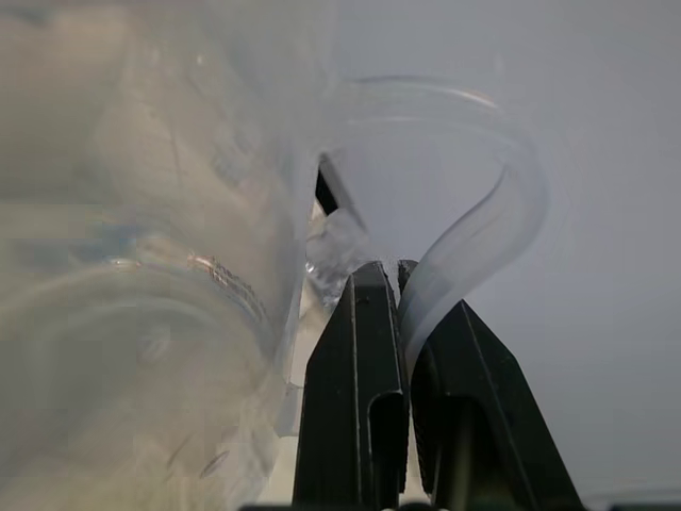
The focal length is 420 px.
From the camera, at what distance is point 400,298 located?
0.079 meters

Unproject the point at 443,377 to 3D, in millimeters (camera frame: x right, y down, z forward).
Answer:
(16, 18, 63)

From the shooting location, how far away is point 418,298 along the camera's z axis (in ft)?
0.247

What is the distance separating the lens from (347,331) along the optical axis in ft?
0.228

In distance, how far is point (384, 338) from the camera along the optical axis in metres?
0.067

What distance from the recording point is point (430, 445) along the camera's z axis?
0.215 ft

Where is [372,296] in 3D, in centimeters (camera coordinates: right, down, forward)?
(0.7, 0.7, 7.5)

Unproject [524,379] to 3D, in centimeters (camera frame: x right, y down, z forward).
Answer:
(2.9, 1.9, 6.3)

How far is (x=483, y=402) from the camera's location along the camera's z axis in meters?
0.060

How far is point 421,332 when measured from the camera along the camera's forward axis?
70 millimetres

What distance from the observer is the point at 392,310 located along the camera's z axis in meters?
0.072

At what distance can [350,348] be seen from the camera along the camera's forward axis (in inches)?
2.61

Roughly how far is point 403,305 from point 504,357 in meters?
0.019
